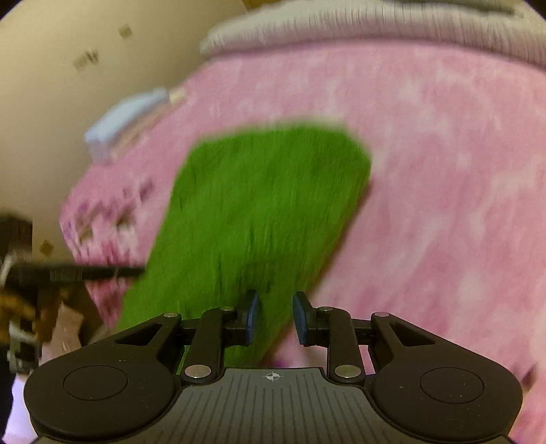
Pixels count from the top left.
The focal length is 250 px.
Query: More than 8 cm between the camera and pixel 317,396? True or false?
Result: False
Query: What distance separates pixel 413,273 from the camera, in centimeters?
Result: 18 cm
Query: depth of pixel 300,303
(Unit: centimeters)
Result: 12 cm
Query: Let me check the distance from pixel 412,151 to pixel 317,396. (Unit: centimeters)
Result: 30 cm
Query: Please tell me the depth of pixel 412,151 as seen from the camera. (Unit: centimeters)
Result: 26 cm
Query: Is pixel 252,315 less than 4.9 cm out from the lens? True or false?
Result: False
